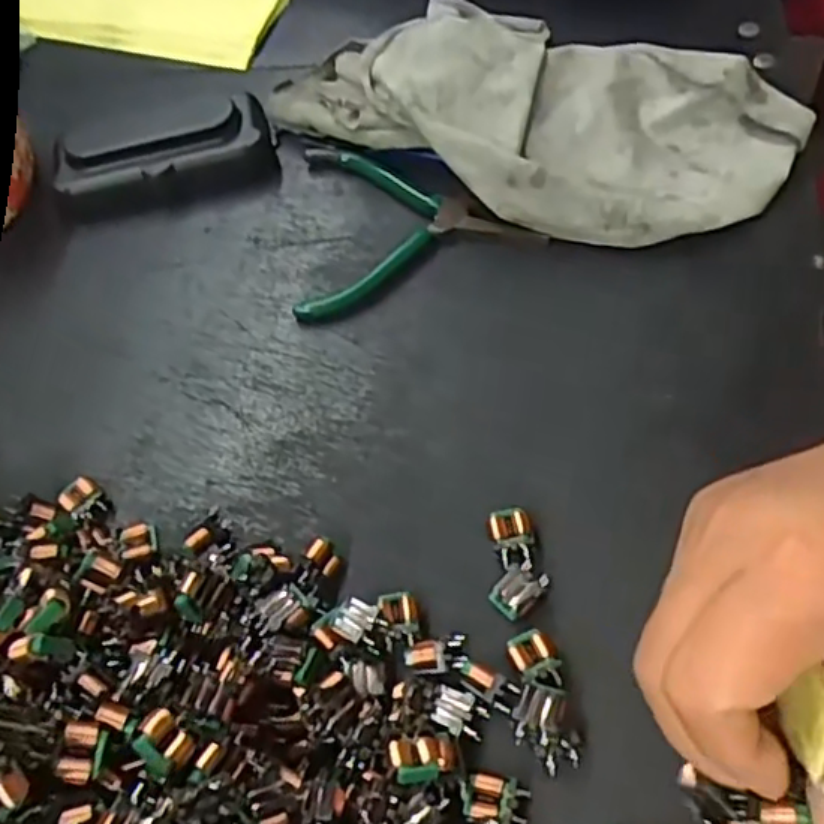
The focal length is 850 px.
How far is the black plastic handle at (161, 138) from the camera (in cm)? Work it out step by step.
Edge pixels: (55, 166), (266, 119)
True span: about 10.5 cm
Span in pixels = sqrt((266 - 55)^2 + (166 - 119)^2) = 216 px
Depth = focal length * true span / span in pixels = 850 * 10.5 / 216 = 41.3 cm
